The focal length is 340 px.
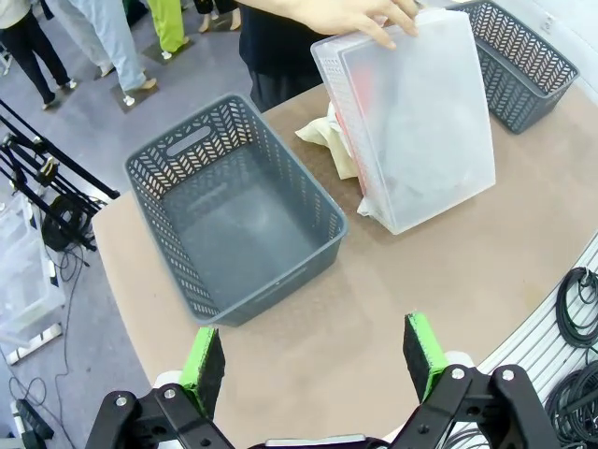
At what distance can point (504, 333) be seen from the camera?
0.442 meters

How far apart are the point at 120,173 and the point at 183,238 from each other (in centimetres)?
146.6

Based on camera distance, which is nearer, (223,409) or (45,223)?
(223,409)

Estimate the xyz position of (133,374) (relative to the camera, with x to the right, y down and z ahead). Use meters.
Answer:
(-0.728, 0.663, 1.279)

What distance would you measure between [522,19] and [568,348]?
1834 millimetres

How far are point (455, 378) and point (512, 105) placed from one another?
649 millimetres

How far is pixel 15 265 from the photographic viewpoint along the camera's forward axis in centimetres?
146.7

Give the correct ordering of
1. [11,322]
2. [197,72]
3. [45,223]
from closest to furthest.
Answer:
[11,322] < [45,223] < [197,72]

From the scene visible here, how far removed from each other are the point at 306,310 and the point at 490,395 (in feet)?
1.370

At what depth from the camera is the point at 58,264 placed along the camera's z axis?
1535 mm

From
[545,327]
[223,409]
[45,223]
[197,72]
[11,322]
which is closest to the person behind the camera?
[223,409]

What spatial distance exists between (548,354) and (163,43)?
8.609 ft

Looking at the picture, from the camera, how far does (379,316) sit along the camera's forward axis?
0.476 meters

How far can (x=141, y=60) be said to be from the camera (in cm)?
216.1

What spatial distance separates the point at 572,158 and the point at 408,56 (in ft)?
1.654

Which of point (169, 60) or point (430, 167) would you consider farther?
point (169, 60)

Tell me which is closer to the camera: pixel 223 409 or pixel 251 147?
pixel 223 409

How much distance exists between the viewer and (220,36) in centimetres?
215.5

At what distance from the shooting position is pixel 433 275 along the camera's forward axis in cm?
49.2

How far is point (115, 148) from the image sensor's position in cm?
181.6

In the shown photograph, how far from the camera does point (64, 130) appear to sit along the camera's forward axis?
6.443 ft

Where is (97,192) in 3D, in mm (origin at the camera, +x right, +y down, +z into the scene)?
(-1142, -189, 1701)

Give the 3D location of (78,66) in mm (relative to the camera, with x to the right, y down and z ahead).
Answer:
(-1903, -1380, 2284)
